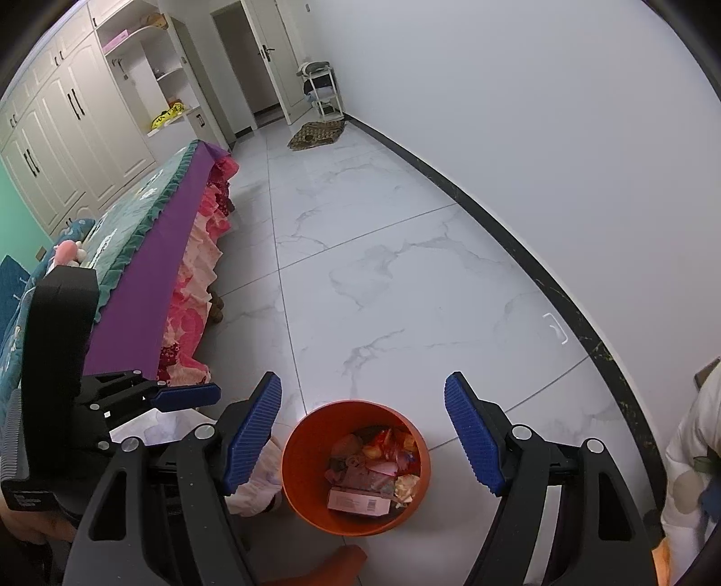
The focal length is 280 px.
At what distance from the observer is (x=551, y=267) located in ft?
2.236

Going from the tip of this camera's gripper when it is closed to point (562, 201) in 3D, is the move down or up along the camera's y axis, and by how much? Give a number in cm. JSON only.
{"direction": "up", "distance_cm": 30.3}

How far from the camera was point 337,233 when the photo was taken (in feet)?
3.682

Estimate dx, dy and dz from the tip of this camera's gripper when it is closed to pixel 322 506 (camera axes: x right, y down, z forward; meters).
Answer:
(-0.072, 0.346, 0.296)

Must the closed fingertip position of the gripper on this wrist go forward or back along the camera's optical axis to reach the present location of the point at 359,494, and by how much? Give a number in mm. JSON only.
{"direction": "forward", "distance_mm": 336}

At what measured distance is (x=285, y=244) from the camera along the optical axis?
45.59 inches

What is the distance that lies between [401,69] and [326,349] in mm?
1221

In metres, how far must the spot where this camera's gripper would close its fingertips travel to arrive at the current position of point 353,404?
0.325

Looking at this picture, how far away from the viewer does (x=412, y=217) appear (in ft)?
3.546

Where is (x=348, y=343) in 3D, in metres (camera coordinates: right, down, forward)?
(-0.032, 0.109, 0.805)

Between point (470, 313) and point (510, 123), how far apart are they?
576 mm

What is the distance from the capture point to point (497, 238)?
2.965 feet

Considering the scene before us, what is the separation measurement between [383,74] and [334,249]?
39.59 inches

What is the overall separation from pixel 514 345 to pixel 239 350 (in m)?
0.854

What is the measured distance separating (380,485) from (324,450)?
144mm

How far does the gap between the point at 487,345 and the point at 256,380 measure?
68.2cm

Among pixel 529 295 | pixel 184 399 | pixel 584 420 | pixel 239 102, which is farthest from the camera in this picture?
pixel 239 102

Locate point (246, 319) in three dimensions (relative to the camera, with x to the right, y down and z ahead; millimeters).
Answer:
(-407, 50, 948)

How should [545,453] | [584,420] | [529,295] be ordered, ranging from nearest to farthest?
[545,453], [584,420], [529,295]

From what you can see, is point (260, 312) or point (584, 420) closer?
point (584, 420)

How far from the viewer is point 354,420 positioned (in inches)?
20.91

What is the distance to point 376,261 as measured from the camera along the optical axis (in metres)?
0.976

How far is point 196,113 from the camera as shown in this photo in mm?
1666

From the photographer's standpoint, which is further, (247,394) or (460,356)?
(247,394)

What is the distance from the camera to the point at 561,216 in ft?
1.849

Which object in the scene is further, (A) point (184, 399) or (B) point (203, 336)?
(B) point (203, 336)

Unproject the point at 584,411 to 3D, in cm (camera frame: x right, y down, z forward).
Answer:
(59.0, 27.9, 51.4)
